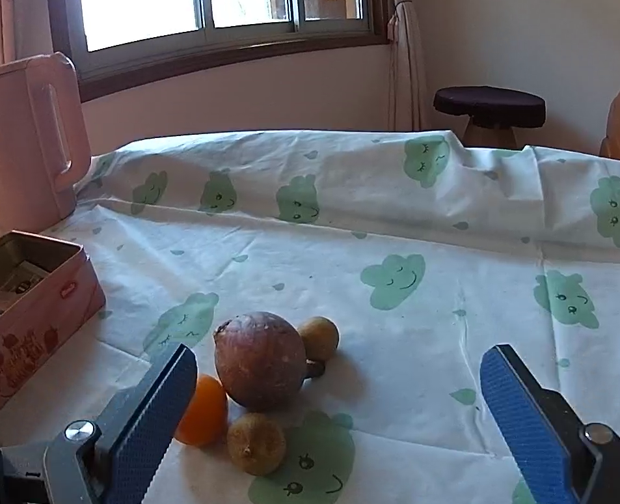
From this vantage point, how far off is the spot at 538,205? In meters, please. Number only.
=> 0.288
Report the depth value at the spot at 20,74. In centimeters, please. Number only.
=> 34.0
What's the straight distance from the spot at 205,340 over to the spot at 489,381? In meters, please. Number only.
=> 0.182
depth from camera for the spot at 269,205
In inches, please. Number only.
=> 15.1
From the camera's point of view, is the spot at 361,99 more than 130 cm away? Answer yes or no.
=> Yes.
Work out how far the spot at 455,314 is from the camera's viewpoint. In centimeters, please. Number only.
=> 23.9
